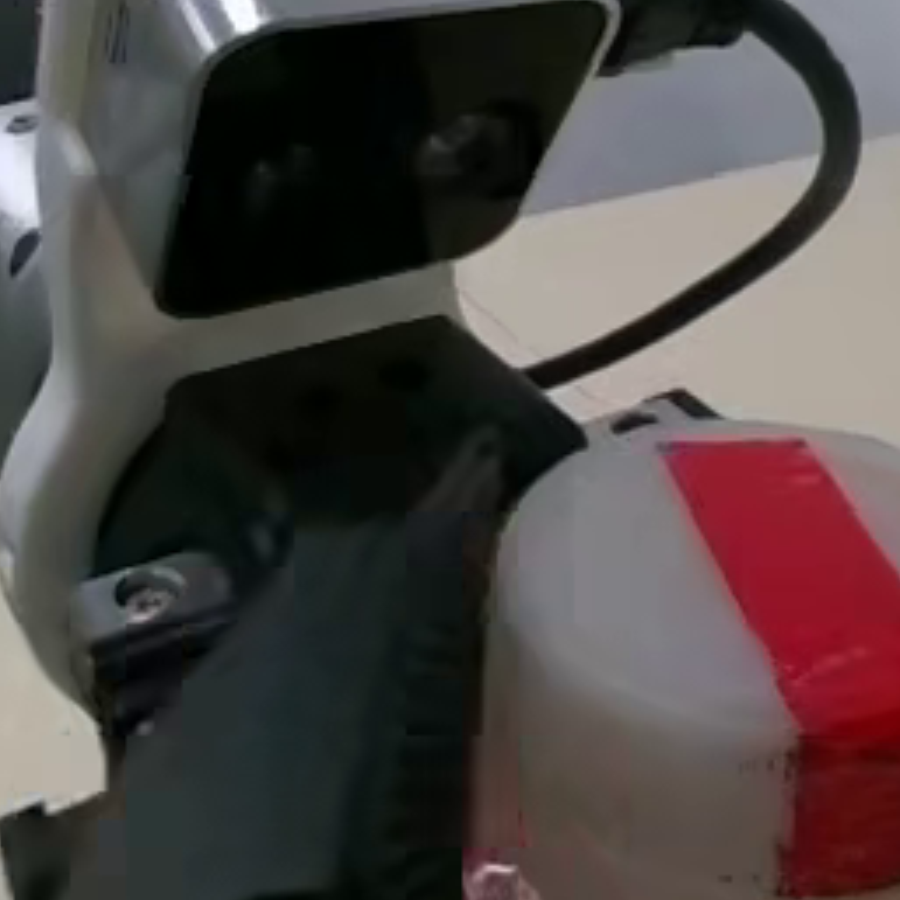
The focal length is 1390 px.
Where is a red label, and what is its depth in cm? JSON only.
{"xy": [866, 674], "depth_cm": 8.1}
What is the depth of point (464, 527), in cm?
8.4
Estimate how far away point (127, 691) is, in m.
0.12
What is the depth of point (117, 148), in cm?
12.2
